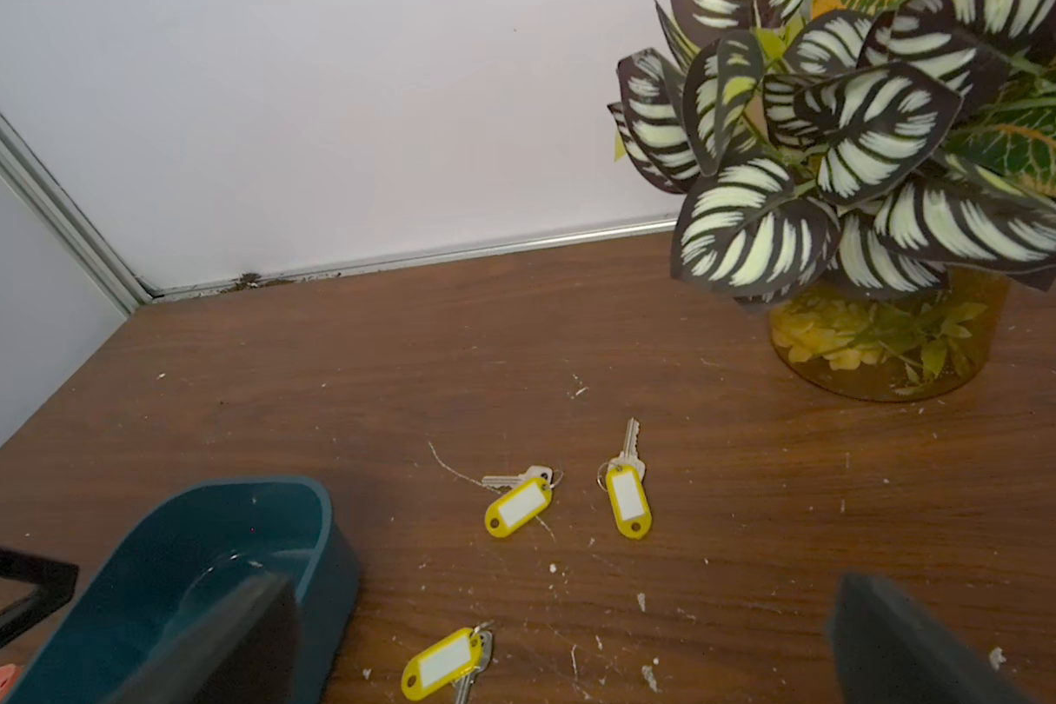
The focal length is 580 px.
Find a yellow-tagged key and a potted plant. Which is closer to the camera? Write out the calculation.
Yellow-tagged key: pixel (447, 661), depth ≈ 33.6 cm
Potted plant: pixel (887, 115), depth ≈ 19.8 cm
Compare the depths: 19.8 < 33.6
Answer: potted plant
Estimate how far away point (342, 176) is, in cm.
67.2
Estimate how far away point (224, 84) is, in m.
0.637
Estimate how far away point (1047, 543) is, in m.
0.298
